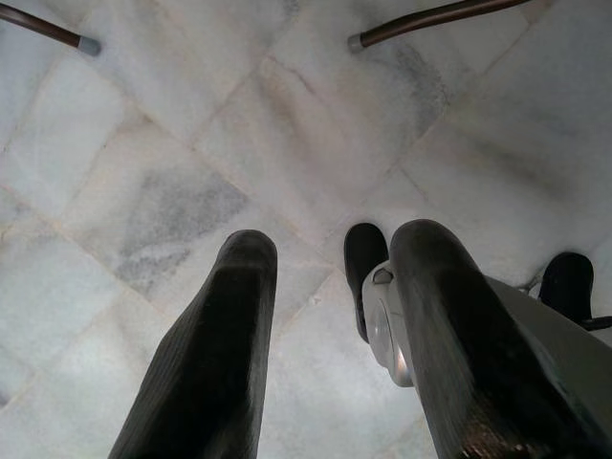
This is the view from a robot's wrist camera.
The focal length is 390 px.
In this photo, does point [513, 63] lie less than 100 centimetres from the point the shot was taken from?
yes
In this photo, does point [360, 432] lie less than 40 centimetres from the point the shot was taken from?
no
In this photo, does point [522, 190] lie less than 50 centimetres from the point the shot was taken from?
no
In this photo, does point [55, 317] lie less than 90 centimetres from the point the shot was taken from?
yes
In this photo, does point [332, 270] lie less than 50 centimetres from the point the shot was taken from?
no
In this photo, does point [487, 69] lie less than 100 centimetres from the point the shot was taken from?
yes
